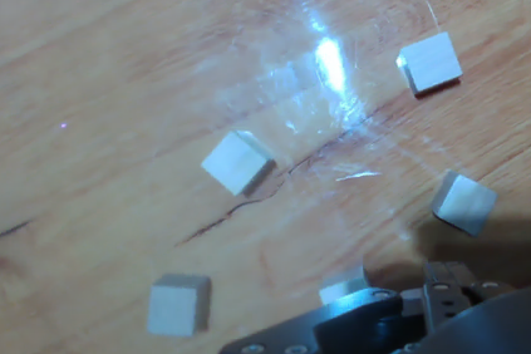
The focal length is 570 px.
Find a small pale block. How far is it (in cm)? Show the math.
Pixel: (427, 59)
Opposite edges: (405, 73), (455, 53)
Span in the image = √((455 − 405)² + (73 − 53)²) = 54 px
Actual span ≈ 3.3 cm
Depth = focal length × actual span / span in the image = 570 × 3.3 / 54 = 34.8 cm
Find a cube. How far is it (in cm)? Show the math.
Pixel: (180, 291)
Opposite edges: (176, 336), (181, 275)
Span in the image = √((181 − 176)² + (336 − 275)²) = 61 px
Actual span ≈ 3.8 cm
Depth = focal length × actual span / span in the image = 570 × 3.8 / 61 = 35.5 cm
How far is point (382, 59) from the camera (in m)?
0.38
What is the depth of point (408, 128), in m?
0.38
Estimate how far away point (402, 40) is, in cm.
38.1
